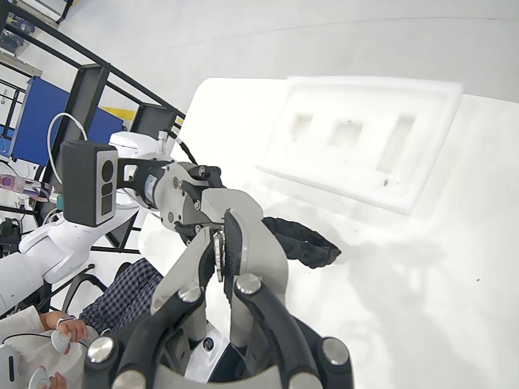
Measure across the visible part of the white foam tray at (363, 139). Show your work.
Physical size ≈ 21.0 cm
Edges: (339, 194), (374, 77)
Size in the image = sqrt((374 - 339)^2 + (194 - 77)^2) = 122 px
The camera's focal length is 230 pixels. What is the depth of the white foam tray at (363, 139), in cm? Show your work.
Distance from the camera = focal length * physical size / size in the image = 230 * 21.0 / 122 = 39.6 cm
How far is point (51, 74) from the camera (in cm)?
356.1
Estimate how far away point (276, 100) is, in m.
0.531
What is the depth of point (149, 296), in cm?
80.9
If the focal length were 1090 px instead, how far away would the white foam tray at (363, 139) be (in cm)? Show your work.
Distance from the camera = focal length * physical size / size in the image = 1090 * 21.0 / 122 = 187.6 cm
